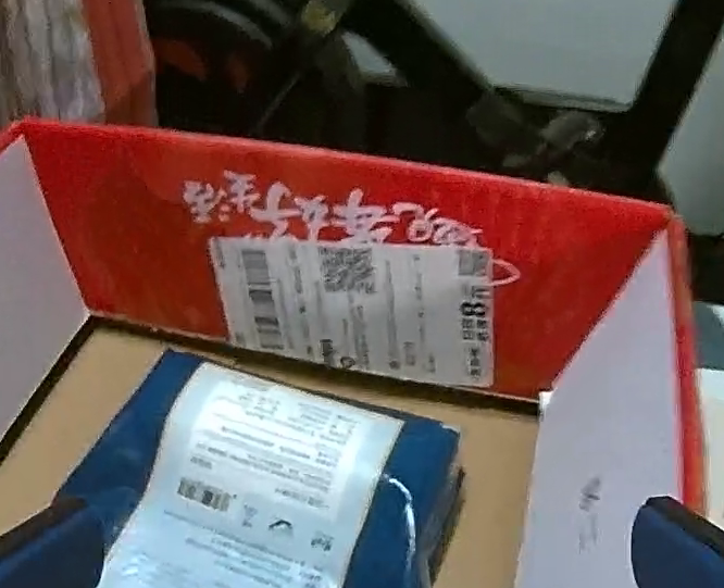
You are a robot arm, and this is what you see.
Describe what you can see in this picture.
An open box with red and white sides holds a flat blue package with a white printed label, with dark bars and other items in the background and two blue gripper tips at the lower edges.
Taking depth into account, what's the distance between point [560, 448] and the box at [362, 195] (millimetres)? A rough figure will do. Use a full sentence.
Point [560, 448] and the box at [362, 195] are 132 mm apart.
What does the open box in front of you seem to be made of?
Cardboard
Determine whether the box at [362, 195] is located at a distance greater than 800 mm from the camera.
no
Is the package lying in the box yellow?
No, it's dark blue.
